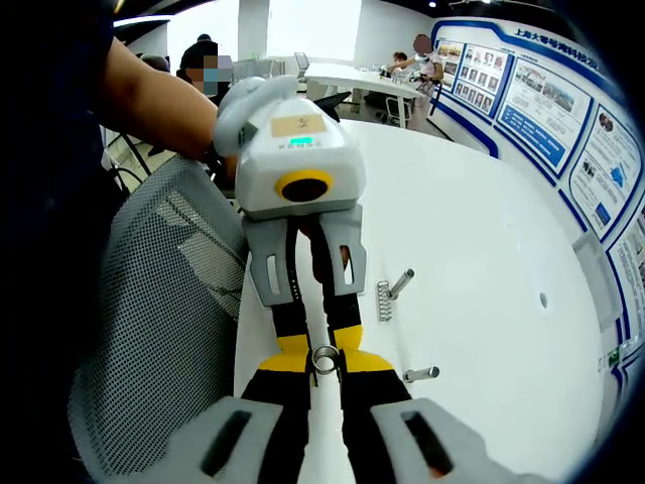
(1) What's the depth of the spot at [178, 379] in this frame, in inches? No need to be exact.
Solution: The camera is separated from the spot at [178, 379] by 6 inches.
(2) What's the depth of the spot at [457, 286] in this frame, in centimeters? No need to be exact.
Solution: The z-distance from the camera to the spot at [457, 286] is 28 centimeters.
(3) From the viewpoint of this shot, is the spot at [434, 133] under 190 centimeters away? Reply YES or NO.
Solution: NO.
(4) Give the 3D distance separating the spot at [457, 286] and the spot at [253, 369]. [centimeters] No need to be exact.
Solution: The spot at [253, 369] lies at a distance from the spot at [457, 286] of about 30 centimeters.
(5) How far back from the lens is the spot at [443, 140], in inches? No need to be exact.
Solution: From where the picture was taken, the spot at [443, 140] is about 26 inches away.
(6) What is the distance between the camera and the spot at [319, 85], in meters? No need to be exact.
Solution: From where the picture was taken, the spot at [319, 85] is about 1.84 meters away.
